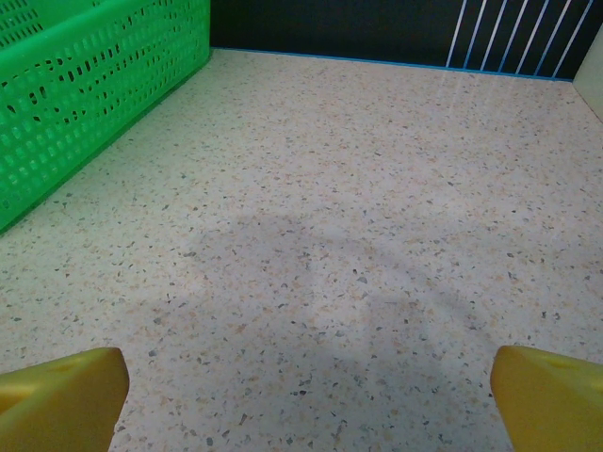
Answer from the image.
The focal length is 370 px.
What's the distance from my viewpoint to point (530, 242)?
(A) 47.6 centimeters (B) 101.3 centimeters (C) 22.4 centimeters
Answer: (C)
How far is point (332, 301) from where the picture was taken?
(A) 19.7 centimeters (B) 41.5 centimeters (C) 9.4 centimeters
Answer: (A)
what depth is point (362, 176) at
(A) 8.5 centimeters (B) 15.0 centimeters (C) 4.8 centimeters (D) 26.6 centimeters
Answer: (D)
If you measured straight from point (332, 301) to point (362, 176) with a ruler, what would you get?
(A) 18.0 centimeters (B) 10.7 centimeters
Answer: (B)
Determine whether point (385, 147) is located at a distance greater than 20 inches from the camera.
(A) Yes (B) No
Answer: (B)
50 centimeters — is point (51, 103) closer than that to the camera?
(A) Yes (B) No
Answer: (A)
